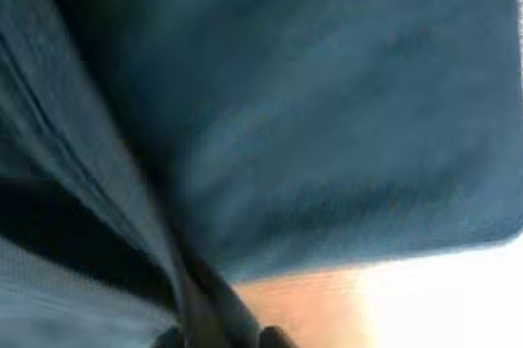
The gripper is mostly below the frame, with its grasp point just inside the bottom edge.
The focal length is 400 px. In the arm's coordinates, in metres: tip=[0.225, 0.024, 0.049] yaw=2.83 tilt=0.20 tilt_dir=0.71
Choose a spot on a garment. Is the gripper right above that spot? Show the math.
Garment: pixel (266, 127)
Going straight down, the gripper lands at: (238, 216)
Error right in the picture ≈ 0.008 m
Error up in the picture ≈ 0.032 m
Picture right, in the arm's axes = (cos(yaw), sin(yaw)) = (cos(2.83), sin(2.83)) = (-0.952, 0.307)
Picture up, in the arm's axes = (-sin(yaw), cos(yaw)) = (-0.307, -0.952)
Move = error right × picture right + error up × picture up = 0.008 × (-0.952, 0.307) + 0.032 × (-0.307, -0.952) = (-0.017, -0.028) m
Goal = tip + move = (0.225, 0.024) + (-0.017, -0.028) = (0.208, -0.004) m
Distance to move = √((-0.017)² + (-0.028)²) = 0.033 m
Lined up (within 0.02 m)? 0.033 ≥ 0.02, so no
